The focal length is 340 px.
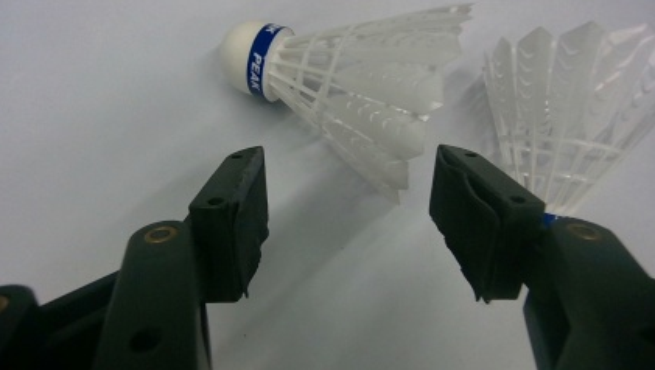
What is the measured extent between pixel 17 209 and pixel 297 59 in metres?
0.112

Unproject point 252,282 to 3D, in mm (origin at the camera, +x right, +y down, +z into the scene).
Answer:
(-28, 36, 126)

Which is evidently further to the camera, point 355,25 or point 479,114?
point 479,114

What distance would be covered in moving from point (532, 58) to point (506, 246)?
68 mm

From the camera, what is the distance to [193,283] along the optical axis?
0.059 m

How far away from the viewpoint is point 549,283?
0.219 feet

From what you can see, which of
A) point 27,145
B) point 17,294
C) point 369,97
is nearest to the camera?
point 17,294

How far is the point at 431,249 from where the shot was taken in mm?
137

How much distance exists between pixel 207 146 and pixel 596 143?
135mm

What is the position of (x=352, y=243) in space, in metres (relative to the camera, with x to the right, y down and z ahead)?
(0.010, 0.023, 0.133)

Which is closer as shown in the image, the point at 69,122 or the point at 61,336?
the point at 61,336

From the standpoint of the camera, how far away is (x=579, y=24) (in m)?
0.167

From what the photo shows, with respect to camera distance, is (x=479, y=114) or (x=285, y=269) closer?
(x=285, y=269)

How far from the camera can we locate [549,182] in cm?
11.5

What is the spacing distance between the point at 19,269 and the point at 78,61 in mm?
80

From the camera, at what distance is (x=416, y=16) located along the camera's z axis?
95 mm

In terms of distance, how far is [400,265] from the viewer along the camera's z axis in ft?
0.441

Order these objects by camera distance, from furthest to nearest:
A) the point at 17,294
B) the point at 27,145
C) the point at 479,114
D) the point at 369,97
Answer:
the point at 479,114
the point at 27,145
the point at 369,97
the point at 17,294

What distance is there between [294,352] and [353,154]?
0.076 meters

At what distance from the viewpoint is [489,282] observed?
80 millimetres

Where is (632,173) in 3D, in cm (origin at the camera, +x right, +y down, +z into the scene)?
(14.2, -0.5, 15.7)

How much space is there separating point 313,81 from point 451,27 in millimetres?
42

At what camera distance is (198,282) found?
6.3 cm
